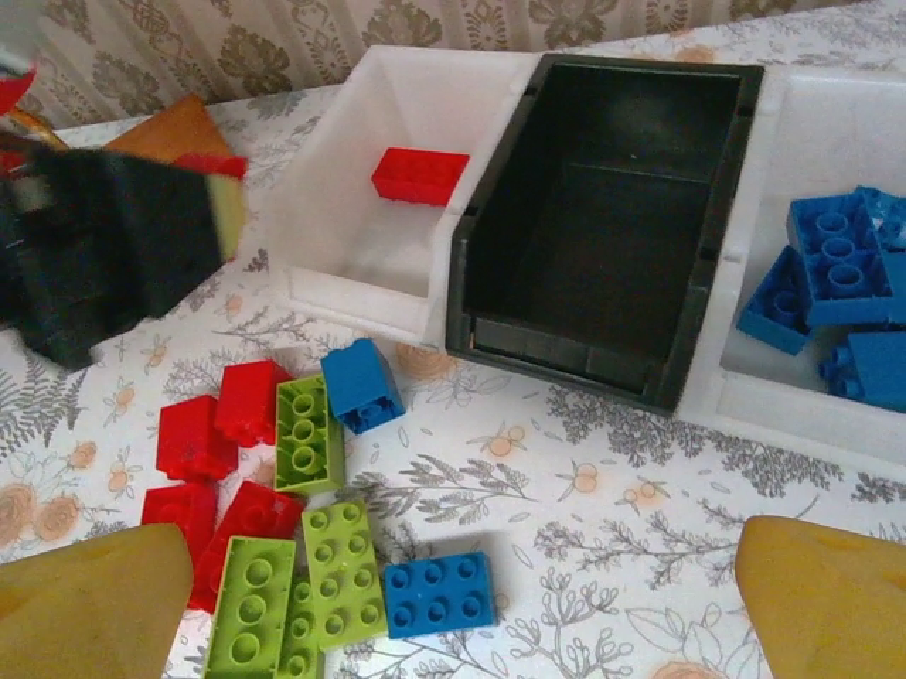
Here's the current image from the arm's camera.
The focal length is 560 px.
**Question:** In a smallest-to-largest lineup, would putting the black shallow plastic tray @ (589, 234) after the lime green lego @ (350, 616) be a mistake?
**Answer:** no

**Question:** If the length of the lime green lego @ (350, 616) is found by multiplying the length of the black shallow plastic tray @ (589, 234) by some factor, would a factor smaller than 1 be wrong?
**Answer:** no

